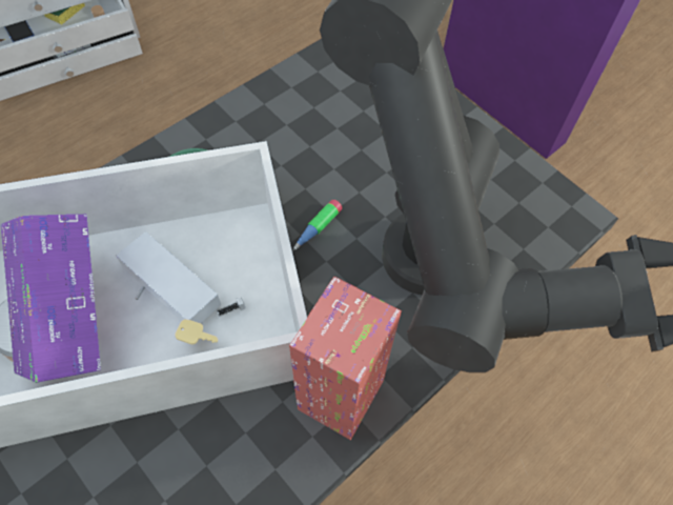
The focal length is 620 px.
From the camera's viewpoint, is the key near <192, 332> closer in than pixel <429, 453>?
yes
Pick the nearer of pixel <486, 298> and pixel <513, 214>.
pixel <486, 298>
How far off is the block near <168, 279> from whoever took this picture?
~0.760 m
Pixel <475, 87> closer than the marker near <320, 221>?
no
